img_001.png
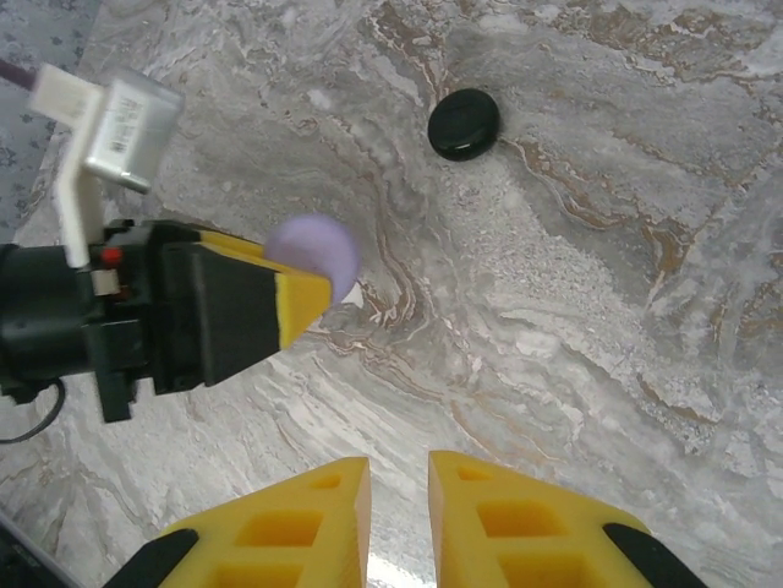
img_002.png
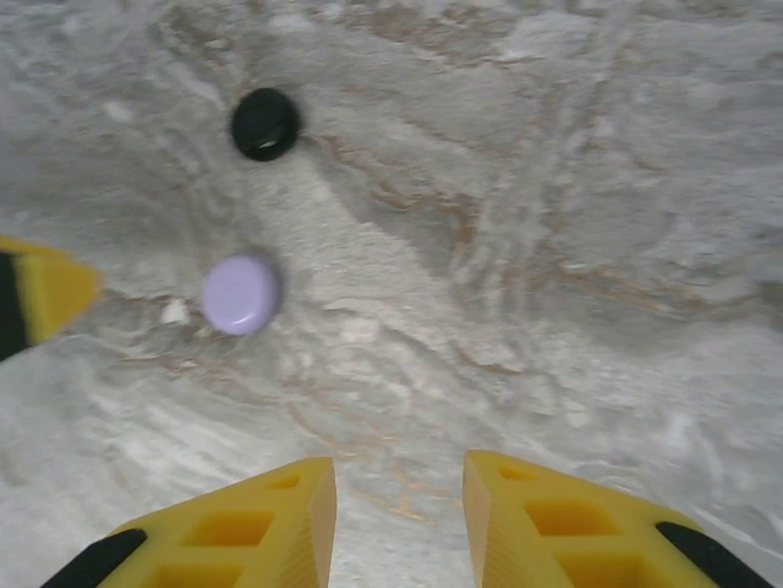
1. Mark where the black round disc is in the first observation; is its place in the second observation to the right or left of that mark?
Left.
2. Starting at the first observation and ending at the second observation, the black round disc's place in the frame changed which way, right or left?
Left.
